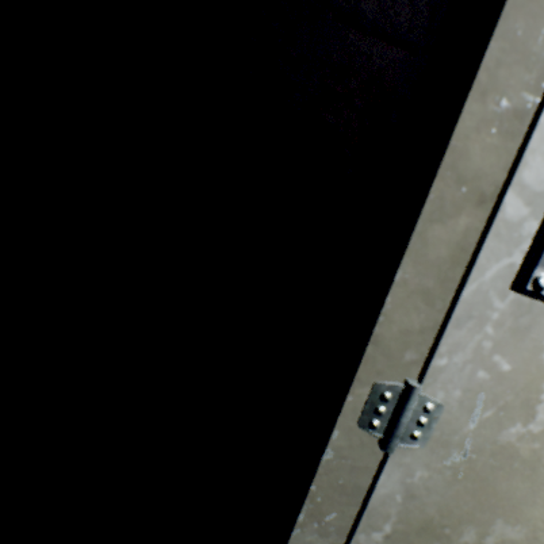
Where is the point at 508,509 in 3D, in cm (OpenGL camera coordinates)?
(33, -33, -55)

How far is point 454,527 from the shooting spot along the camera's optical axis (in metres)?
0.56

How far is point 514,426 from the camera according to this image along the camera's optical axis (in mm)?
522

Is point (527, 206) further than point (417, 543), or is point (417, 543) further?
point (417, 543)

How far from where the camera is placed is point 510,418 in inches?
20.4

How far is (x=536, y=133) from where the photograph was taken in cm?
43

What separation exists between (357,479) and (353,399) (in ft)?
0.40

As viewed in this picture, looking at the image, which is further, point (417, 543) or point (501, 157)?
point (417, 543)

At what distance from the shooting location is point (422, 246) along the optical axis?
48cm

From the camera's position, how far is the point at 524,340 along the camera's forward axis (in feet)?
1.61

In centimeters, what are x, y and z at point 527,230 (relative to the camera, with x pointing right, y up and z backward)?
(29, 5, -46)

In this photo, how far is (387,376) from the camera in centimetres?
52

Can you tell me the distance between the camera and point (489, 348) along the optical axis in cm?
50

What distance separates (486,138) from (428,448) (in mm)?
385

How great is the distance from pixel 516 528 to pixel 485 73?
598 millimetres

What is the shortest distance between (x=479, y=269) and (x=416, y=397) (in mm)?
172

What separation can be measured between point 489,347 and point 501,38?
0.34m

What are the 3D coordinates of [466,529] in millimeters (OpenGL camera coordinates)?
(273, -361, -564)

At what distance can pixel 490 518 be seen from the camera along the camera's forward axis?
56 cm

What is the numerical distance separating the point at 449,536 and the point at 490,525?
6cm
